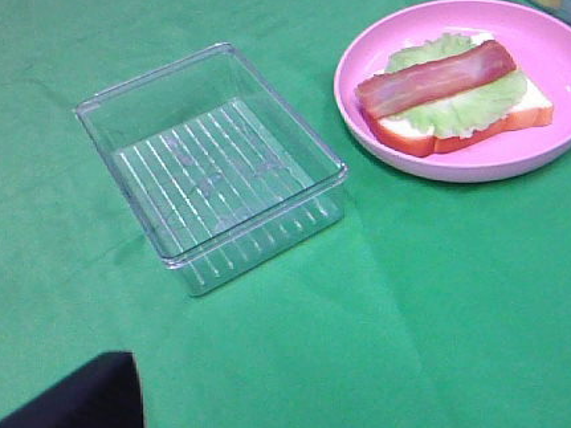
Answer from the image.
the bacon seen at (387, 94) overall length: 12.5 cm.
Euclidean the bacon seen at (387, 94)–the plate seen at (551, 52): 15.2 cm.
the plate seen at (551, 52) camera range: 55.5 cm.
depth at the bacon seen at (387, 94): 51.3 cm.
